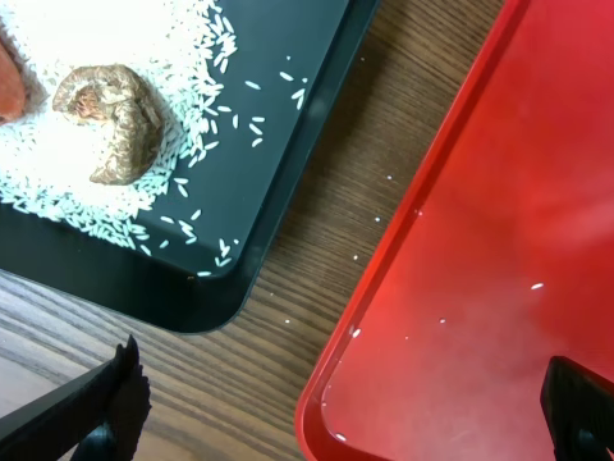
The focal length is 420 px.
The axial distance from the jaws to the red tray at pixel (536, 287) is 12.3cm.
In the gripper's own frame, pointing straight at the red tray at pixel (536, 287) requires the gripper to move down.
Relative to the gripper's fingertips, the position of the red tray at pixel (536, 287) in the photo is higher.
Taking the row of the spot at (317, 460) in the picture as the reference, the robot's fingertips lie above it.
